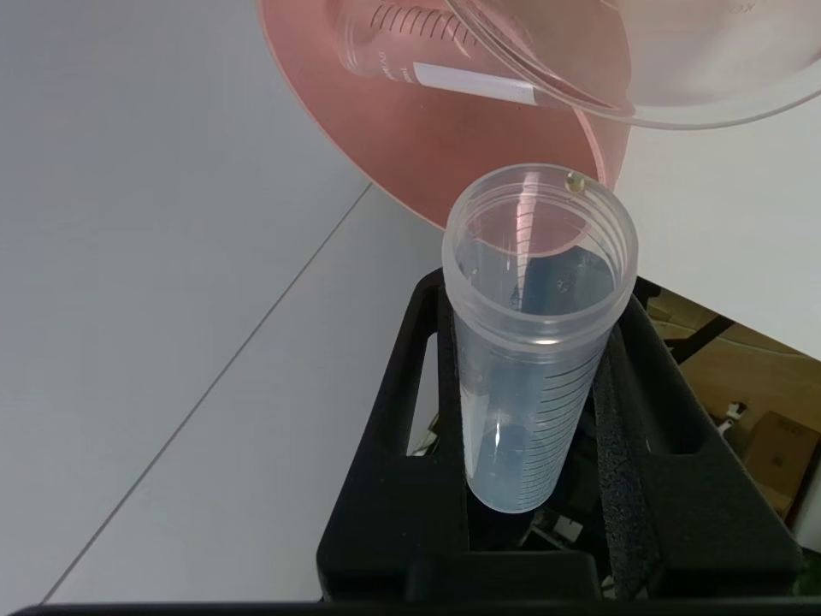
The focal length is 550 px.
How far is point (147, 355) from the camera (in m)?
0.32
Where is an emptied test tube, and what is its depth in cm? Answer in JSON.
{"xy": [534, 341], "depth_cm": 9.7}
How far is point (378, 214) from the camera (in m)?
0.46
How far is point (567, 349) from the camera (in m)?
0.10
